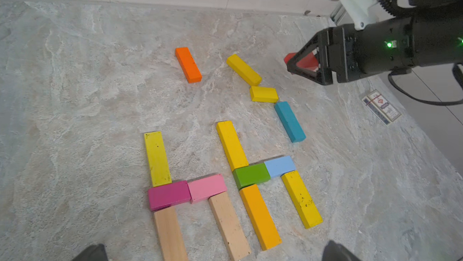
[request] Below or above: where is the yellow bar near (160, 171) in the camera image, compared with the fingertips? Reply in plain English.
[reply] In the camera image, the yellow bar near (160, 171) is above the fingertips.
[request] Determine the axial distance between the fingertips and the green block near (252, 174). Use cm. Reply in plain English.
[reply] In the gripper's forward direction, the gap from the tips to the green block near (252, 174) measures 25.2 centimeters.
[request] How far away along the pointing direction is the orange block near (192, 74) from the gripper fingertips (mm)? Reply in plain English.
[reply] The axial distance from the jaws to the orange block near (192, 74) is 402 millimeters.
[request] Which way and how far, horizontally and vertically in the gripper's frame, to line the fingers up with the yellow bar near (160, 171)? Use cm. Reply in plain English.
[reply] Aligning the claw with the yellow bar near (160, 171) in the tool frame takes 8.5 centimeters left and 13.7 centimeters down.
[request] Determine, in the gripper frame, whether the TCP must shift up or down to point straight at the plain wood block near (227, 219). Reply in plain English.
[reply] In the gripper's own frame, the vertical direction toward the plain wood block near (227, 219) is down.
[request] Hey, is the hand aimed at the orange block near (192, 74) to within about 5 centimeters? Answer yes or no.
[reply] No
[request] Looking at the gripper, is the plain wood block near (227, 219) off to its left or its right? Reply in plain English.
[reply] The lateral correction needed for the plain wood block near (227, 219) is to the right.
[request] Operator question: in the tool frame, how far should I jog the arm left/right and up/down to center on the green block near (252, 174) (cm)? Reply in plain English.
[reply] In gripper coordinates, pointing the fingers straight at the green block near (252, 174) calls for a shift of 6.1 centimeters right and 16.8 centimeters down.
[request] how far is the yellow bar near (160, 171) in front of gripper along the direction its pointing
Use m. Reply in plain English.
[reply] Depth-wise, along the approach, the yellow bar near (160, 171) lies in front of the fingers by 0.220 meters.
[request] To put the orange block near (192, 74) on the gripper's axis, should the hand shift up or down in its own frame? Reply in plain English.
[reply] In the gripper frame, the vertical direction toward the orange block near (192, 74) is down.
